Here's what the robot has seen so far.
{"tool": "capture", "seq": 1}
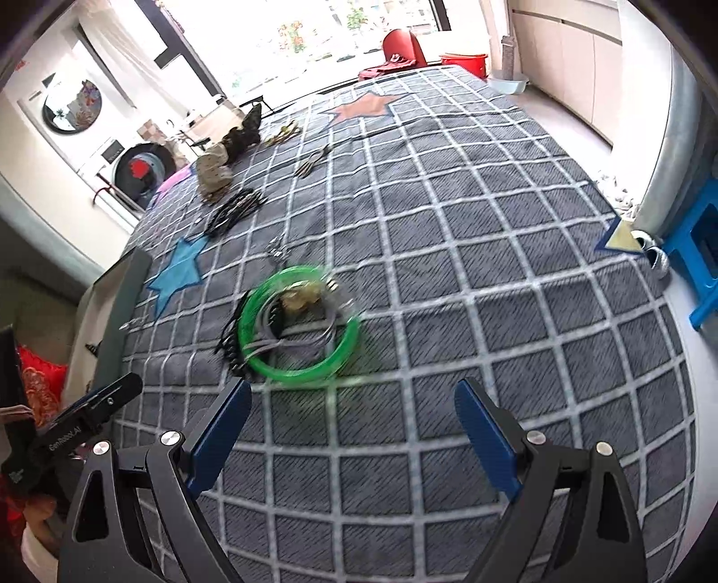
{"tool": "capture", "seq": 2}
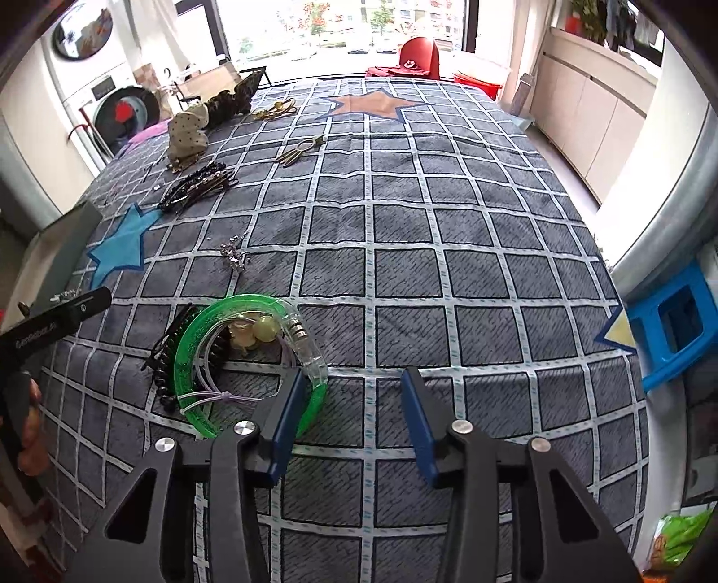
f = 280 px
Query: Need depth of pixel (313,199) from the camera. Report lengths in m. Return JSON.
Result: {"estimate_m": 0.193}
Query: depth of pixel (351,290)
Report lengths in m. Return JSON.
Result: {"estimate_m": 0.153}
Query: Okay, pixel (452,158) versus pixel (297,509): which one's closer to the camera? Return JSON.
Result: {"estimate": "pixel (297,509)"}
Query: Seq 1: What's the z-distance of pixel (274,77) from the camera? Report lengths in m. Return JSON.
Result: {"estimate_m": 1.491}
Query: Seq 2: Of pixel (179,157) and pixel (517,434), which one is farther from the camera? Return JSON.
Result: {"estimate": "pixel (179,157)"}
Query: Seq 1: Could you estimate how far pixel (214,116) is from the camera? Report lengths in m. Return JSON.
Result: {"estimate_m": 1.302}
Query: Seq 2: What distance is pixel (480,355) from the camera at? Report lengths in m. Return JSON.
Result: {"estimate_m": 0.130}
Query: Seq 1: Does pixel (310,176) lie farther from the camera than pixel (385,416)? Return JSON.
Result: {"estimate": true}
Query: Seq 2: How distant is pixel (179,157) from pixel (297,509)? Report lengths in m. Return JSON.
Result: {"estimate_m": 0.381}
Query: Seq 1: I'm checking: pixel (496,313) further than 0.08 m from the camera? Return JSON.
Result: {"estimate": true}
